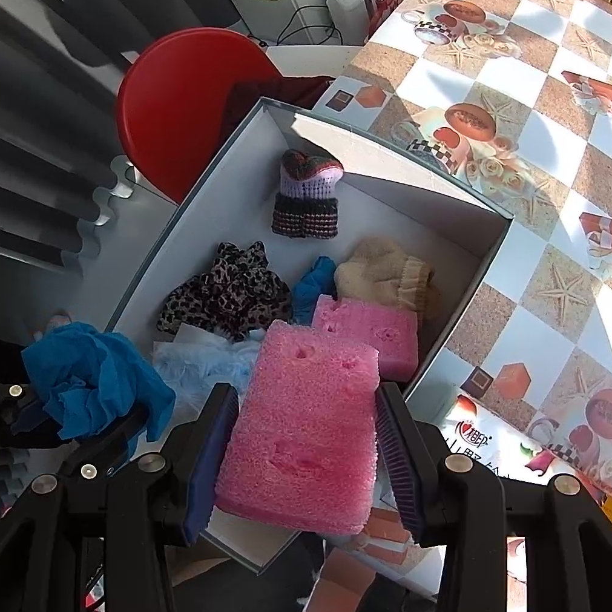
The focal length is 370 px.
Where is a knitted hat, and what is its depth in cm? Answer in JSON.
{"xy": [306, 205], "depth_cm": 29.1}
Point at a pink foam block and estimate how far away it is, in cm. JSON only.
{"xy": [299, 459], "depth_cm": 9.1}
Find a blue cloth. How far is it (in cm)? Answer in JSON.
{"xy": [88, 378], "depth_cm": 13.9}
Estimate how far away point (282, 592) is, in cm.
33.5
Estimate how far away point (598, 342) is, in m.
0.248
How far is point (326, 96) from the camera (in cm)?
35.3
